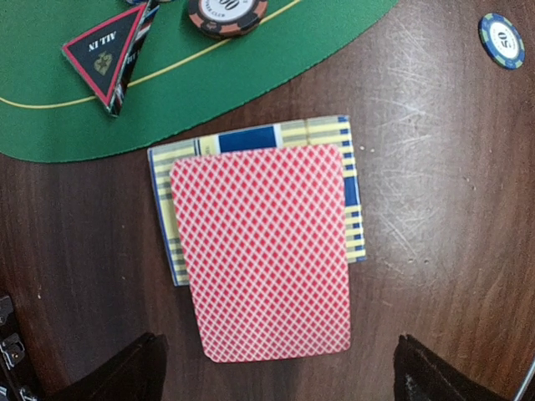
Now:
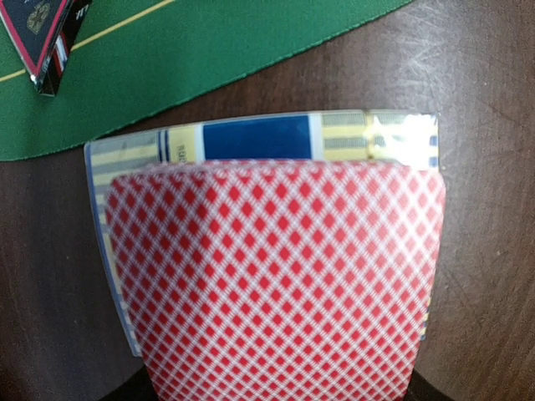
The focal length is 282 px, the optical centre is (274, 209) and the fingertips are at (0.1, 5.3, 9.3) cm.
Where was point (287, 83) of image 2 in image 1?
[268, 106]
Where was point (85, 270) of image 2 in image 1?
[137, 233]
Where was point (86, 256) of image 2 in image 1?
[139, 223]
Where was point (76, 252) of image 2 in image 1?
[130, 221]
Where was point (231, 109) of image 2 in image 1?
[235, 124]
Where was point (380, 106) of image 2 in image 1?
[322, 115]
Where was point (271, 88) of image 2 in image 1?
[258, 110]
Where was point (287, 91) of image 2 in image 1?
[268, 111]
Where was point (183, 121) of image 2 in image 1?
[207, 132]
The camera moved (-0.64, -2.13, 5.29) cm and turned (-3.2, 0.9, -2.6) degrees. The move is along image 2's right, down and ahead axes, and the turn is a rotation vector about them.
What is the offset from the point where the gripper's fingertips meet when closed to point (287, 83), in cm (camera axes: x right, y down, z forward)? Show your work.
In image 1: (268, 106)
Lens distortion: too large to triangulate
Depth ≈ 7.6 cm
Right of the camera ≈ 0.4 cm
Down from the camera ≈ -3.7 cm
From the fingertips = (right, down, depth) − fingertips = (0.4, -3.7, 7.6) − (0.1, 5.3, 9.3) = (0.3, -9.0, -1.7) cm
Would closing now pinch that exact spot? no
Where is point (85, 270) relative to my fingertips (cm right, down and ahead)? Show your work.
In image 1: (137, 233)
Lens distortion: too large to triangulate
Depth ≈ 8.9 cm
Right of the camera ≈ -7.2 cm
Down from the camera ≈ 2.3 cm
From the fingertips = (right, down, depth) − fingertips = (-7.2, 2.3, 8.9) − (0.1, 5.3, 9.3) = (-7.3, -3.0, -0.4) cm
Would closing now pinch that exact spot? no
